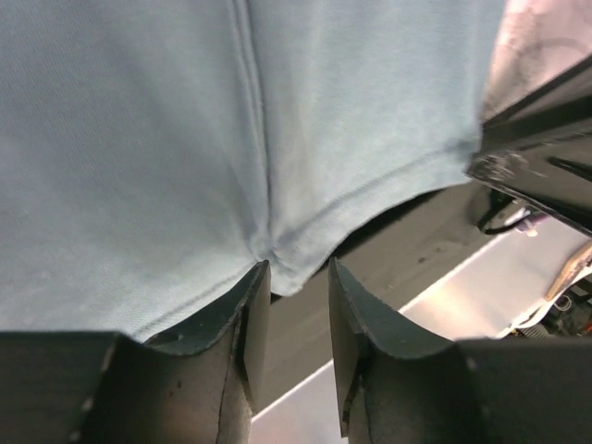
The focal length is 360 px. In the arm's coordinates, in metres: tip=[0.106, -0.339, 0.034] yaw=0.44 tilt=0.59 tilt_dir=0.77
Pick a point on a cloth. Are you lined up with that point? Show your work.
Cloth: pixel (190, 141)
Spot straight below the gripper: (275, 243)
Gap right in the picture ≈ -0.025 m
Gap up in the picture ≈ 0.053 m
Picture right, in the arm's axes = (cos(yaw), sin(yaw)) = (cos(0.44), sin(0.44)) = (0.905, 0.426)
Picture up, in the arm's axes = (-sin(yaw), cos(yaw)) = (-0.426, 0.905)
Move = gap right · picture right + gap up · picture up = -0.025 · (0.905, 0.426) + 0.053 · (-0.426, 0.905) = (-0.045, 0.037) m
Target = tip + move = (0.106, -0.339) + (-0.045, 0.037) = (0.061, -0.302) m
Distance to move = √((-0.045)² + 0.037²) = 0.058 m
Lined up (within 0.02 m)? 0.058 ≥ 0.02, so no
